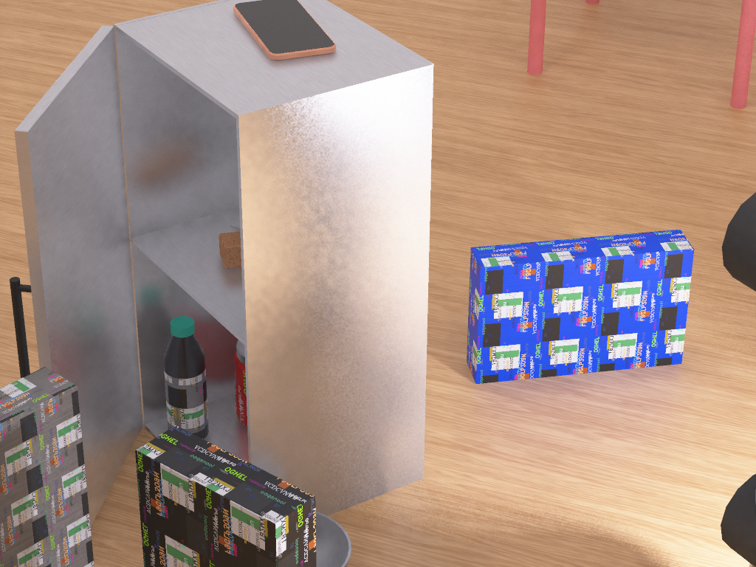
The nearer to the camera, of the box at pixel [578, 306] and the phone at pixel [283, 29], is the phone.
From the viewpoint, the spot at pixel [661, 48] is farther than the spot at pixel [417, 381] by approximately 1.26 m.
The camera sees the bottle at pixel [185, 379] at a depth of 2.23 m.
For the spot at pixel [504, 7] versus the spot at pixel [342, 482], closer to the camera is the spot at pixel [342, 482].
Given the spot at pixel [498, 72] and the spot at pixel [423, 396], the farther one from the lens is the spot at pixel [498, 72].
